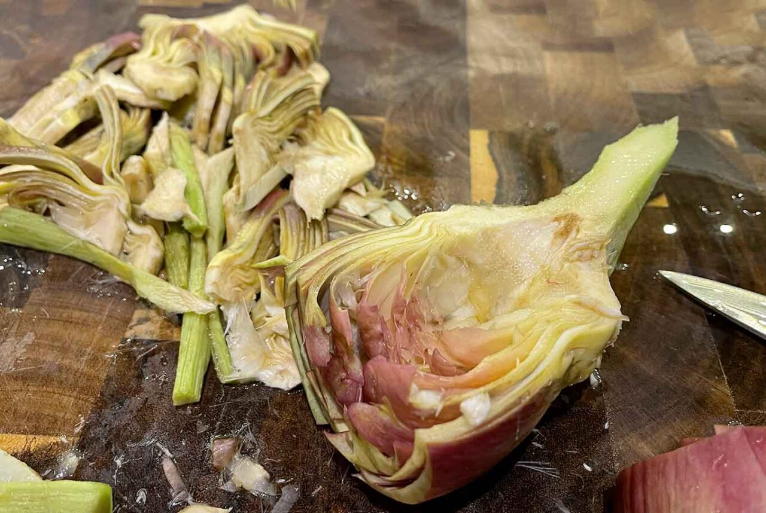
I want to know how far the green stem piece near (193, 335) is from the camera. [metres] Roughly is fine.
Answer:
0.29 metres
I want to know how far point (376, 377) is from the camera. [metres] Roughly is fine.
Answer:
0.25 metres
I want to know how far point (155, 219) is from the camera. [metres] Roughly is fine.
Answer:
0.32 metres
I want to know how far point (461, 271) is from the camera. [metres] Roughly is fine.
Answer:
0.28 metres
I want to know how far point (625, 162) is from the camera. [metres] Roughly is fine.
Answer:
0.30 metres
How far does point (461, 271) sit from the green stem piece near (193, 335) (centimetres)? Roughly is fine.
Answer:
9 centimetres
